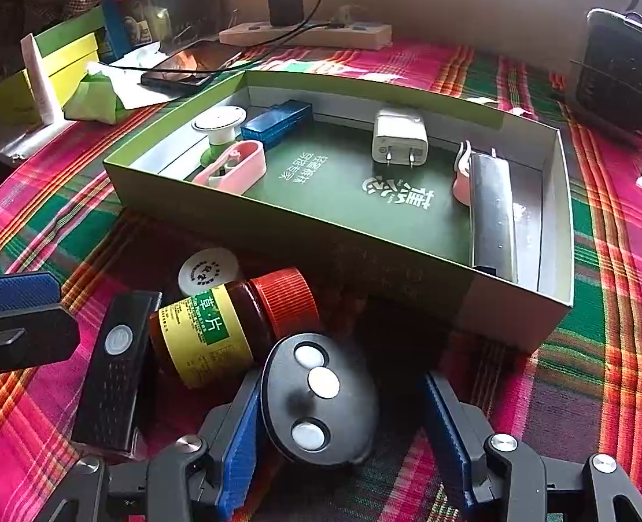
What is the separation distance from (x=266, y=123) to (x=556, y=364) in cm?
21.6

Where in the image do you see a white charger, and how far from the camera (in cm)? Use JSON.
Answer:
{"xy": [399, 138], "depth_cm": 19.6}

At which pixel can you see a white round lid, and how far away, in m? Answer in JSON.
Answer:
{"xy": [209, 271], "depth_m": 0.140}

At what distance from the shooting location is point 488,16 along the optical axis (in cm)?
39.2

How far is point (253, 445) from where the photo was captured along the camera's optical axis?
8.9 centimetres

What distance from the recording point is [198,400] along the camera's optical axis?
4.80 inches

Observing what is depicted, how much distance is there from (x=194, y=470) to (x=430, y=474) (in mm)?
76

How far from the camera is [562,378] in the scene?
0.115 meters

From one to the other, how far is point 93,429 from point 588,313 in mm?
212

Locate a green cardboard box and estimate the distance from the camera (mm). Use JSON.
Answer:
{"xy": [287, 221], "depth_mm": 138}

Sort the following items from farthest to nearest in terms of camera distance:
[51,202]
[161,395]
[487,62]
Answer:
[487,62], [51,202], [161,395]

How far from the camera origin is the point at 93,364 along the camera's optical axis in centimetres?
11.0

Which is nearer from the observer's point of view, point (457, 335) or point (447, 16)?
point (457, 335)

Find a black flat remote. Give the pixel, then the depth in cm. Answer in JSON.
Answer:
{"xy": [113, 372], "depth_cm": 10.7}

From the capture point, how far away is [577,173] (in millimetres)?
211

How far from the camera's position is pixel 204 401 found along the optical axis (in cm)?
12.1

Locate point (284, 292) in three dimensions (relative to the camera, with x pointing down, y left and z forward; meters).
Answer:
(0.011, 0.012, 0.119)

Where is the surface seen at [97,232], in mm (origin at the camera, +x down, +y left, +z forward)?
(-20, 142, 194)

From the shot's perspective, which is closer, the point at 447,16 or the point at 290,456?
the point at 290,456

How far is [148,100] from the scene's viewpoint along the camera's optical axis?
0.299 metres

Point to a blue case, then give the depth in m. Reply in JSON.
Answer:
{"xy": [278, 120], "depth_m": 0.226}

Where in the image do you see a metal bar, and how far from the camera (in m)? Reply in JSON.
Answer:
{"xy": [495, 213], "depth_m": 0.147}

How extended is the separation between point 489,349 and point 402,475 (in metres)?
0.061
